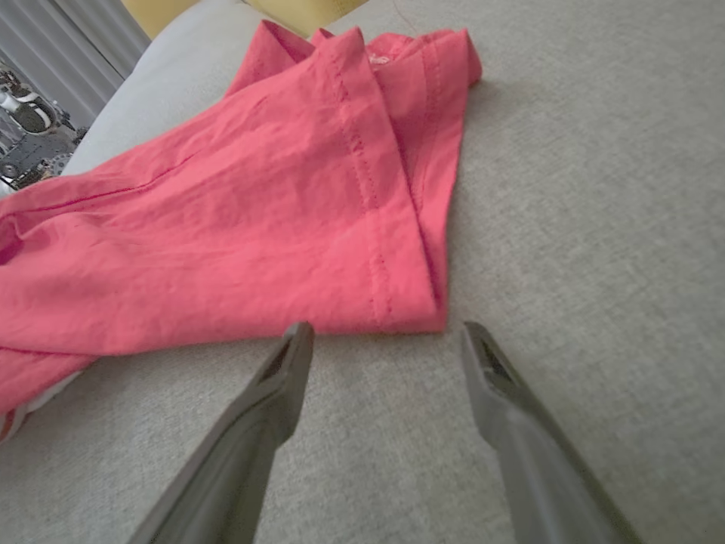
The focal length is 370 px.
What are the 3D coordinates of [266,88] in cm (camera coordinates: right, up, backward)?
(-3.9, 7.5, -16.0)

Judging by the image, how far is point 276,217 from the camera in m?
0.14

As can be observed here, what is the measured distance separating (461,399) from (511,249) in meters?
0.05

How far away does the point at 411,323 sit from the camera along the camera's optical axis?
0.11 m

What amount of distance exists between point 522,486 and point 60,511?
0.512ft

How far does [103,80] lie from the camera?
3.07m

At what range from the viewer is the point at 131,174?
187 mm

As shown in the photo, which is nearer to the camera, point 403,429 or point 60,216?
point 403,429

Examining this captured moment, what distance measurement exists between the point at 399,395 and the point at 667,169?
0.333 ft

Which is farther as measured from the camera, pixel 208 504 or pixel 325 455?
pixel 325 455

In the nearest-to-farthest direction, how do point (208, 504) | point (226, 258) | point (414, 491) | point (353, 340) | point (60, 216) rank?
point (208, 504) < point (414, 491) < point (353, 340) < point (226, 258) < point (60, 216)

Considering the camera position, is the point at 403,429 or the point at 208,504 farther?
the point at 403,429

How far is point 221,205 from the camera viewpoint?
14.9 cm

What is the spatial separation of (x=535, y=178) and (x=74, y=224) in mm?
187

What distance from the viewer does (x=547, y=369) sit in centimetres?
9.1

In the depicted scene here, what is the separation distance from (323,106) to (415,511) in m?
0.14

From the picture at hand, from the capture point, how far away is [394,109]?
0.475ft

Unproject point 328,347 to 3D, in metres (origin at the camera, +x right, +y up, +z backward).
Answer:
(-0.011, -0.024, -0.117)

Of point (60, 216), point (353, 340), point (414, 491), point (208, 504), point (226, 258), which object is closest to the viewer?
point (208, 504)

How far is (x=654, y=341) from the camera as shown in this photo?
0.279 ft

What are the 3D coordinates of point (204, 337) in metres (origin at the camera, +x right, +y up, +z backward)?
(-0.053, -0.022, -0.125)

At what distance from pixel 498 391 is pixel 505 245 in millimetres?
52

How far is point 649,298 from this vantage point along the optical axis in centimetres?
9.0
